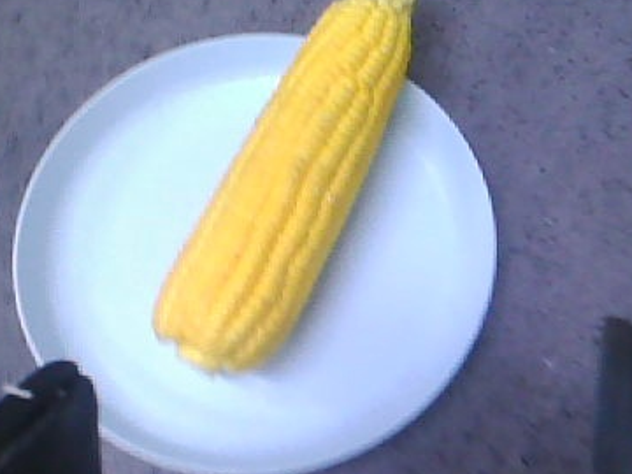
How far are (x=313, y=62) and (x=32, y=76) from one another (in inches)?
5.37

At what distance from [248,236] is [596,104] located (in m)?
0.169

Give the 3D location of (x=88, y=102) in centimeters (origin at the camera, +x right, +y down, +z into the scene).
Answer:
(-9.1, -5.4, 34.7)

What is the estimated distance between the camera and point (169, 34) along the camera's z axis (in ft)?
1.247

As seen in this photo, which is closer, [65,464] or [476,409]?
[65,464]

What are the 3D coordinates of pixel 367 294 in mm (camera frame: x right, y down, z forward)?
(20, 22, 338)

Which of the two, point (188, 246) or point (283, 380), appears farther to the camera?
point (283, 380)

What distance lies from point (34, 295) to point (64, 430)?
237mm

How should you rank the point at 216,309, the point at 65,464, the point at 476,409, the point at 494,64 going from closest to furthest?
the point at 65,464 → the point at 216,309 → the point at 476,409 → the point at 494,64

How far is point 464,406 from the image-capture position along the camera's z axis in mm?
327

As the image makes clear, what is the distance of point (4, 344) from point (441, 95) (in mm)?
203

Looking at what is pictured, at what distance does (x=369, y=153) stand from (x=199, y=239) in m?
0.070

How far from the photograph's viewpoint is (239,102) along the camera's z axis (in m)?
0.363

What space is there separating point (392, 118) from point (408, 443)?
0.129m

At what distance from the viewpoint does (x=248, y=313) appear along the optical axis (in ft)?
0.957

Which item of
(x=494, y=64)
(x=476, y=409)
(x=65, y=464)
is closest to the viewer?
(x=65, y=464)

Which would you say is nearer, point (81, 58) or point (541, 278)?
point (541, 278)

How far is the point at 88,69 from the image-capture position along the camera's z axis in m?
0.375

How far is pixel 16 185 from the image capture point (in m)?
0.358

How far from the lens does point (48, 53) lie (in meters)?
0.377

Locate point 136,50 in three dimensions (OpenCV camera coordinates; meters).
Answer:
(-0.079, -0.082, 0.378)

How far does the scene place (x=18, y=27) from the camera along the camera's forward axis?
1.253 ft

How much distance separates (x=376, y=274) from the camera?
1.118ft
